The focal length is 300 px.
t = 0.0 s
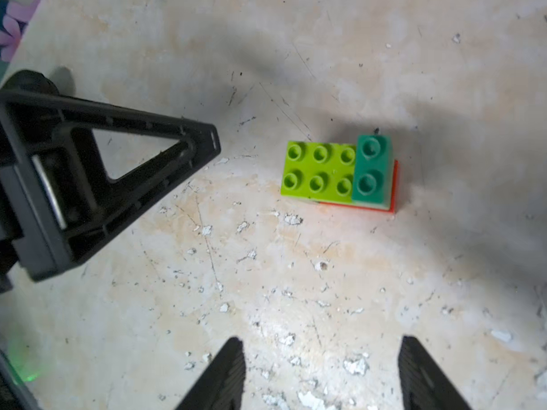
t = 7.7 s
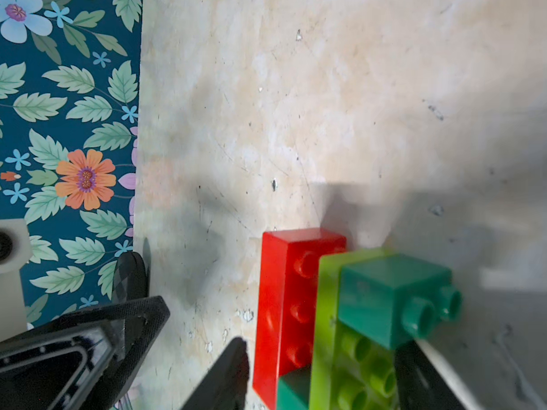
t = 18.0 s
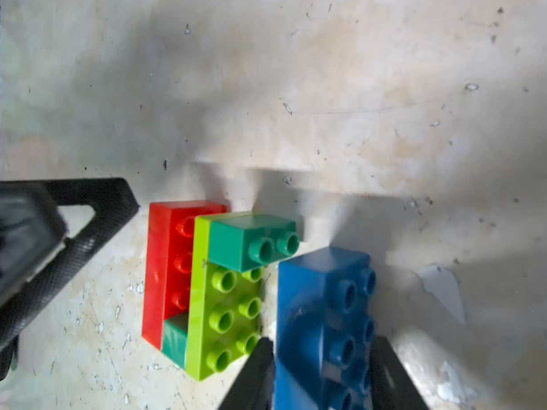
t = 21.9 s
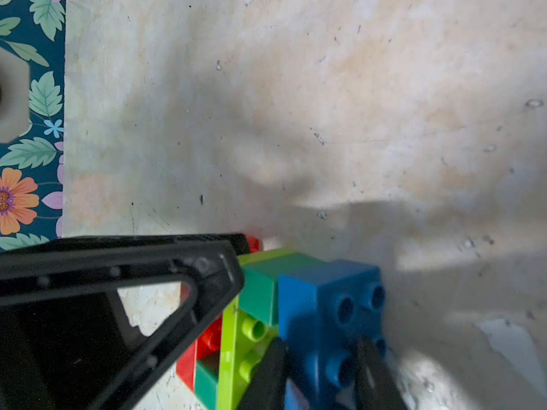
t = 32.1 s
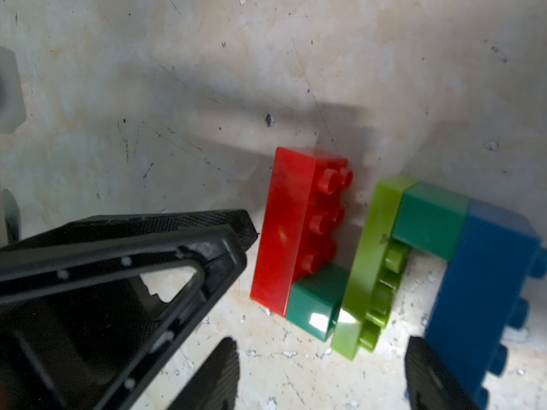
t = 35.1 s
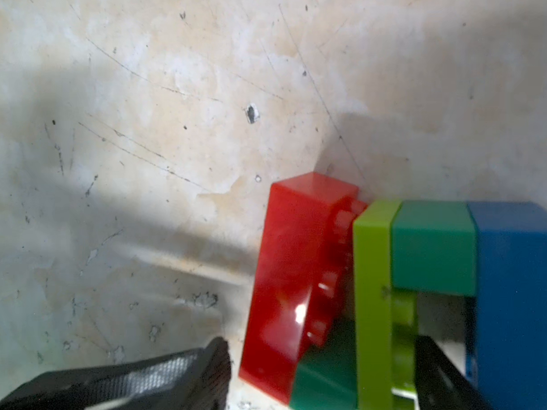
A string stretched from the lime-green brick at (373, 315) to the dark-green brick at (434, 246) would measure 2.4 centimetres.
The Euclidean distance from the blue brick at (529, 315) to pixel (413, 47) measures 7.6 centimetres.
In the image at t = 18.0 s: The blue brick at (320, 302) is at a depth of 8.5 centimetres.
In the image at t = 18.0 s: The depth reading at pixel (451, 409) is 9.7 centimetres.
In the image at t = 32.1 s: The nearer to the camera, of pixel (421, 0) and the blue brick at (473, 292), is the blue brick at (473, 292).
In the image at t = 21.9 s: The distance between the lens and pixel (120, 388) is 11.9 centimetres.
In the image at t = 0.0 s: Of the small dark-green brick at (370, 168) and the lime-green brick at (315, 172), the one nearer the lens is the small dark-green brick.
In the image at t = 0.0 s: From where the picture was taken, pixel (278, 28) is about 24.8 centimetres away.
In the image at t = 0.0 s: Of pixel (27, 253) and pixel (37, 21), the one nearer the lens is pixel (27, 253).
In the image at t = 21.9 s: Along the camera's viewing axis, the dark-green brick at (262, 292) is 10.7 centimetres out.
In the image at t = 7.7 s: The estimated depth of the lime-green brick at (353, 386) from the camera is 9.7 centimetres.
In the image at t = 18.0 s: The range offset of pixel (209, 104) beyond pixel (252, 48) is 2.4 centimetres.
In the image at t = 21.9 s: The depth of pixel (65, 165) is 54.8 centimetres.
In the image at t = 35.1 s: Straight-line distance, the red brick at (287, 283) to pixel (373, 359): 3.1 centimetres.
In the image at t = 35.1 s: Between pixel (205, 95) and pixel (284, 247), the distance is 7.5 centimetres.
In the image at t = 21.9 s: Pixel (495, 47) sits 7.5 centimetres from the camera.
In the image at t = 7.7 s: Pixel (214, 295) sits 25.4 centimetres from the camera.
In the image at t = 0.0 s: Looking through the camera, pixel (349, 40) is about 21.9 centimetres away.
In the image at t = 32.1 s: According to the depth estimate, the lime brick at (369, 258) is 10.2 centimetres from the camera.
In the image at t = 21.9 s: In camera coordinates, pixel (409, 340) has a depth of 10.0 centimetres.
